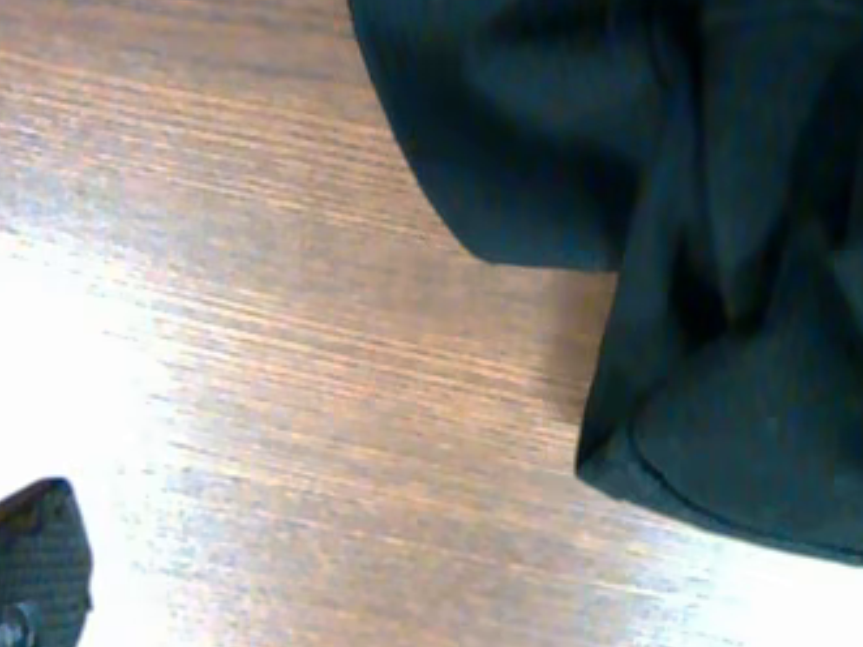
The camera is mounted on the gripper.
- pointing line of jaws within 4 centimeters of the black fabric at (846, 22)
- no
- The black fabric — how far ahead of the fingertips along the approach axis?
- 8.1 centimeters
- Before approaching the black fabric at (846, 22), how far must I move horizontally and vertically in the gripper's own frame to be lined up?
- 6.2 centimeters right, 3.8 centimeters up
